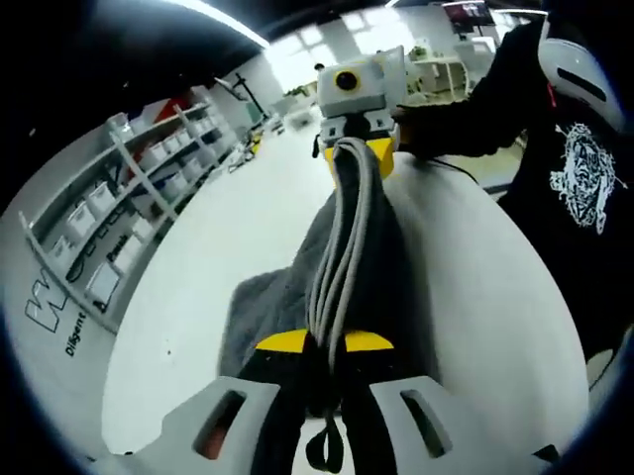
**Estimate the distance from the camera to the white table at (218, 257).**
44.3 centimeters.

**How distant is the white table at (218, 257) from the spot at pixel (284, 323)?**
29.8 centimeters.

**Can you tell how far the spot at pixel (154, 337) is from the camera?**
35.2 centimeters.

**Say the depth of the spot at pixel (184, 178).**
273.4 centimeters.

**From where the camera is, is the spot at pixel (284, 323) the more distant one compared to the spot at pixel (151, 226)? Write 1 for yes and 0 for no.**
0

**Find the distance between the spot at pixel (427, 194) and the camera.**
28.1 centimeters.

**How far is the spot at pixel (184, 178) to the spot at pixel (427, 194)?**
347.4 centimeters.

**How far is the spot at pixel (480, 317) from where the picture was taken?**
14.2 centimeters.

